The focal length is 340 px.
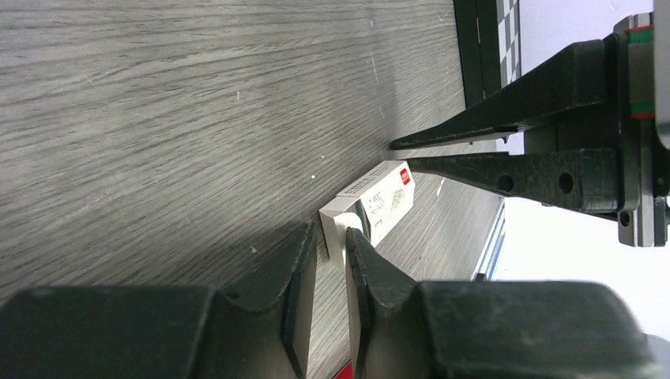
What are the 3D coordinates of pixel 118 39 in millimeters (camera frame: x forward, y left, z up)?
(86, 55, 39)

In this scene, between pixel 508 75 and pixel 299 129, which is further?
pixel 508 75

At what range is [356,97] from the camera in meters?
0.18

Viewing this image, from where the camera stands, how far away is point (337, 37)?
167 millimetres

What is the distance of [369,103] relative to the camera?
0.20 meters

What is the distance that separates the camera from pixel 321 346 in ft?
0.54

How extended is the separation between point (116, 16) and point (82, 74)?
0.02 metres

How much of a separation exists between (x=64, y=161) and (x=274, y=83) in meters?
0.08

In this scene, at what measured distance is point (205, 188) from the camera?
109 millimetres

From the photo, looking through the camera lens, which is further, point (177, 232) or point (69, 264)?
point (177, 232)

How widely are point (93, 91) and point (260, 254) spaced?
7.5 cm

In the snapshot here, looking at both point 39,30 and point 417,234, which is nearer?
point 39,30

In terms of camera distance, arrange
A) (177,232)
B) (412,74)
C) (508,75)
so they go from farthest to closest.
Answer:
(508,75)
(412,74)
(177,232)

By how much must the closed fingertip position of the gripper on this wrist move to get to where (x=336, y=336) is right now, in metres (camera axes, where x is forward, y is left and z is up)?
(0.026, -0.004, -0.057)

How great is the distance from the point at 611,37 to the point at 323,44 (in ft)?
0.36

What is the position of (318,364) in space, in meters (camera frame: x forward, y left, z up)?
(0.164, 0.008, -0.083)

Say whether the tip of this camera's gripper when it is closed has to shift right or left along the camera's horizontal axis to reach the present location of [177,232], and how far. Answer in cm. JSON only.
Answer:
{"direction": "left", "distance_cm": 4.5}

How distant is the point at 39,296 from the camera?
33 millimetres

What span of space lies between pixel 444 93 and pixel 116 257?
0.29 m

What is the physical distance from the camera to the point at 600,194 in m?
0.12

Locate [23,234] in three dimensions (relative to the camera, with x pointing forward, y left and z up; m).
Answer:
(0.073, 0.067, -0.009)

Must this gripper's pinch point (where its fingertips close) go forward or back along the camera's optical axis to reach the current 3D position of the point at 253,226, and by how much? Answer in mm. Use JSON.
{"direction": "back", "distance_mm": 23}

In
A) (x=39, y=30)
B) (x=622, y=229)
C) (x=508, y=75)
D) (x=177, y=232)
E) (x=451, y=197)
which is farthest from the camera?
(x=508, y=75)

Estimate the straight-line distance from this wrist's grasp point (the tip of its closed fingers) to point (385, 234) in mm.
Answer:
39

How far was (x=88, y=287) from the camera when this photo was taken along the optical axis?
3.4 cm

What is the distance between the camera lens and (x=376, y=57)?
0.20 metres

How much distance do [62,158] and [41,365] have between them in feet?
0.21
